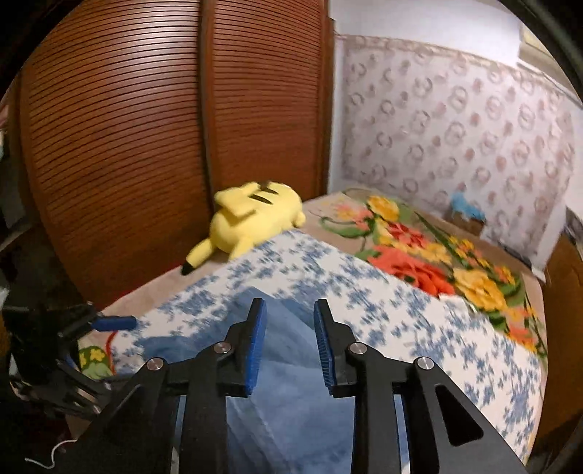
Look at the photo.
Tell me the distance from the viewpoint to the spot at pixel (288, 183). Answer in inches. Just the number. 45.0
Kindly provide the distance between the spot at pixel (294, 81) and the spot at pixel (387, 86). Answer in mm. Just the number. 1104
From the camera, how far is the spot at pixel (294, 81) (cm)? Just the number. 84.1
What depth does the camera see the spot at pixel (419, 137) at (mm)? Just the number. 1401
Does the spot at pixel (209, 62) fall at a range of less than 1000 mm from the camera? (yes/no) Yes.
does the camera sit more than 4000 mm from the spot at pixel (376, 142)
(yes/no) No.
